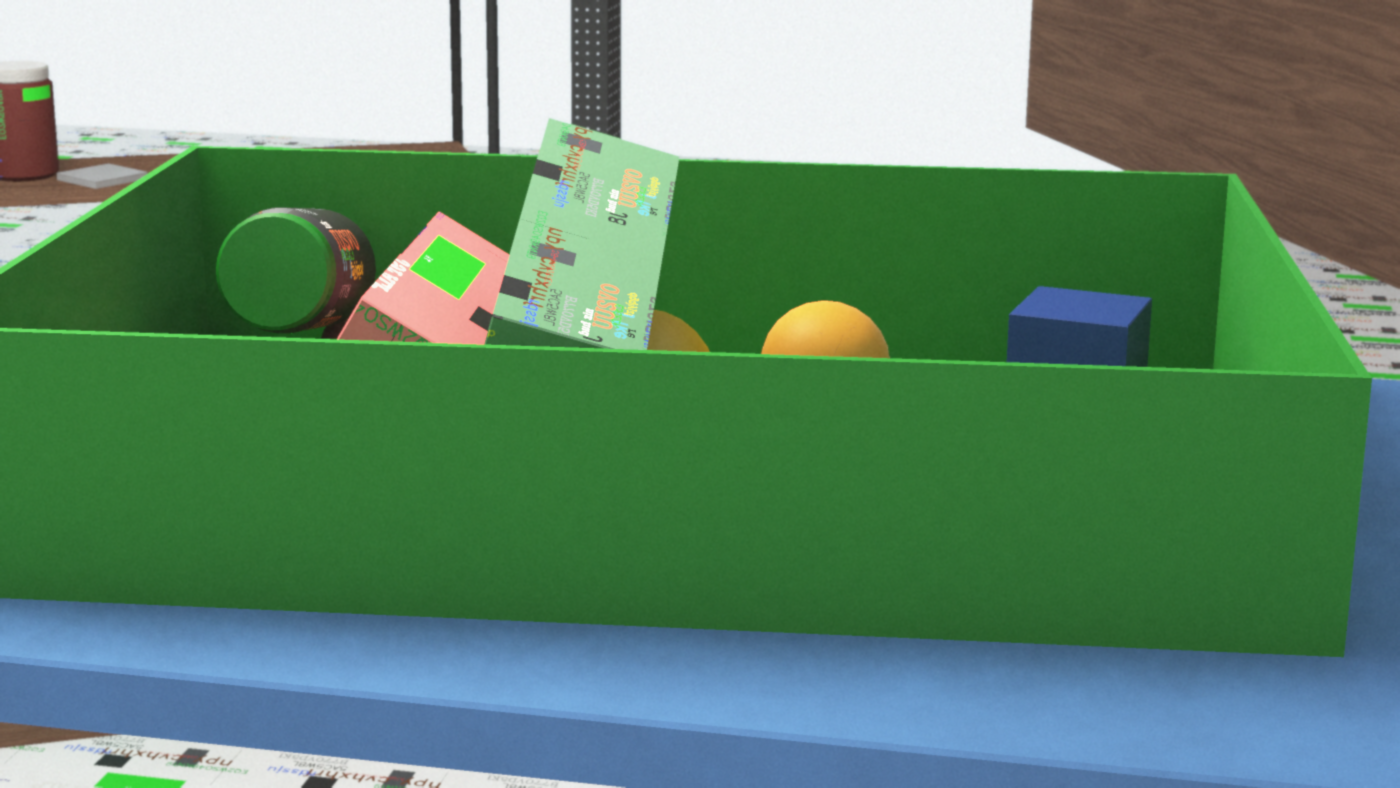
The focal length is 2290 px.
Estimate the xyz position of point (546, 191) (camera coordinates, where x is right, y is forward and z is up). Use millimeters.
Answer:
(-73, 1089, 96)

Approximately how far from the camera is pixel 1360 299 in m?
4.553

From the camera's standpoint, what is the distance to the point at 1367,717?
0.886m

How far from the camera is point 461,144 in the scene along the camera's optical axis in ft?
8.956

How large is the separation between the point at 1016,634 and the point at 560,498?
0.198 metres

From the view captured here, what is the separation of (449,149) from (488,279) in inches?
59.46

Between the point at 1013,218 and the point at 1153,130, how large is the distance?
4422 mm

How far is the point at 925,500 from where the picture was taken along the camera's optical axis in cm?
93.7

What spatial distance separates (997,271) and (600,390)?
1.428 ft

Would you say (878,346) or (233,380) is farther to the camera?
(878,346)

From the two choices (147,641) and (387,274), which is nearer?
(147,641)

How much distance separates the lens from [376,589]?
3.183 feet

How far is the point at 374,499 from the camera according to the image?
958mm

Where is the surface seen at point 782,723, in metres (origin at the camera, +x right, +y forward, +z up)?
(0.032, 0.876, -0.126)

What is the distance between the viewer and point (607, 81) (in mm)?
3836

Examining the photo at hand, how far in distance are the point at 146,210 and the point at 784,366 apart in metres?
0.470

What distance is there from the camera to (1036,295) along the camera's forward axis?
1.238m

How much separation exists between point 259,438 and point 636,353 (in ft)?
0.538

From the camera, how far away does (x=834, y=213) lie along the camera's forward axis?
1.308m

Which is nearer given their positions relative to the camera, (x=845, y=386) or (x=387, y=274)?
(x=845, y=386)

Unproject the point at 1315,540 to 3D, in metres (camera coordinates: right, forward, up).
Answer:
(0.249, 0.927, -0.059)
